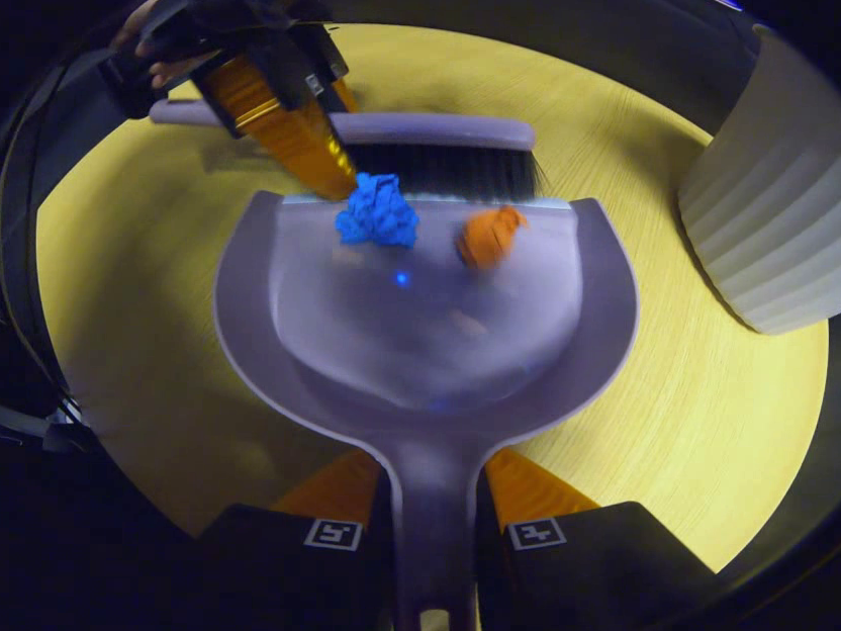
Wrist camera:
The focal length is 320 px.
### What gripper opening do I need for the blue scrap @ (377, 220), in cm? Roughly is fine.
4 centimetres

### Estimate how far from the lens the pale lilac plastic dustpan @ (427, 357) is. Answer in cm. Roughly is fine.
17 centimetres

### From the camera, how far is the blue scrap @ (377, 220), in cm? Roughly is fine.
17 centimetres

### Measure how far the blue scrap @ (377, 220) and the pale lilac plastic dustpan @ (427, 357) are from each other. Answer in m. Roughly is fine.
0.09 metres

